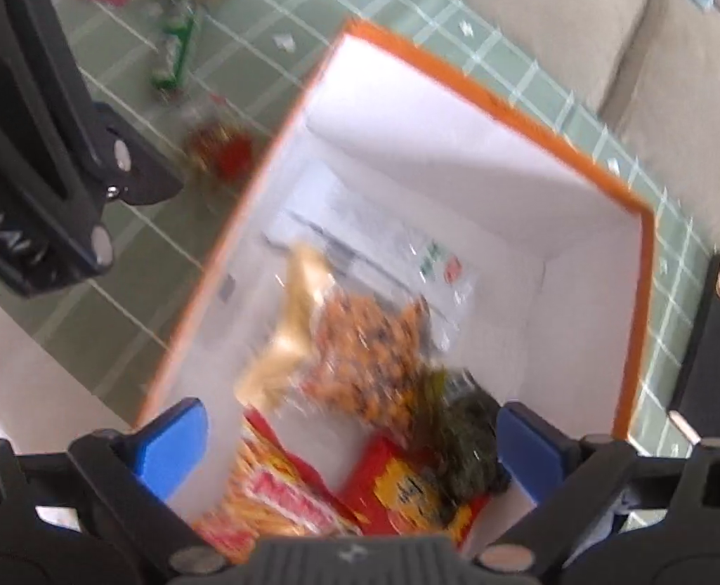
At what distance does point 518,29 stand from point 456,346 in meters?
0.345

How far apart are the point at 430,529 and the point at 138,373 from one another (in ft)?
0.615

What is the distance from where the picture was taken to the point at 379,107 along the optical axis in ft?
0.971

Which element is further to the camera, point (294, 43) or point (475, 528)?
point (294, 43)

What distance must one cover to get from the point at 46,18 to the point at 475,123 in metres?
0.244

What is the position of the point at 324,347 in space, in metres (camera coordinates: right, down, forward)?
(-0.019, 0.029, 0.272)

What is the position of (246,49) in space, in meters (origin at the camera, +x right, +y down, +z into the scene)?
(-0.082, -0.176, 0.347)

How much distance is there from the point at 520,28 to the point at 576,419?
0.398 metres

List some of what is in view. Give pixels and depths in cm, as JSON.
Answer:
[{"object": "box", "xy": [635, 318], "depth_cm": 26.5}]

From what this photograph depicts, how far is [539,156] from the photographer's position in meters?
0.286

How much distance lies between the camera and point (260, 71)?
34.6 centimetres

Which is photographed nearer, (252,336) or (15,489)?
(15,489)

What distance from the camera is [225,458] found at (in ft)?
0.895

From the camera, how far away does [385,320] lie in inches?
11.46

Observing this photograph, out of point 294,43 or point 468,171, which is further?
point 294,43

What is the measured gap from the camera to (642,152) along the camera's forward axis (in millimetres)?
498

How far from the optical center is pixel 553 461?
9.5 cm

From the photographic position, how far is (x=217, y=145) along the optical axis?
0.289m
